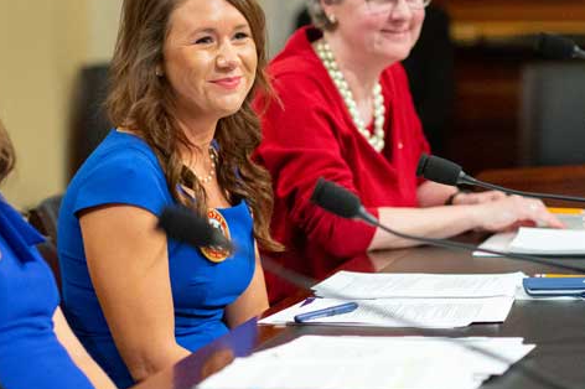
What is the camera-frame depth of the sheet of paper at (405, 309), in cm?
398.1
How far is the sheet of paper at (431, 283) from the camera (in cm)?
442.4
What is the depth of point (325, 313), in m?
3.992
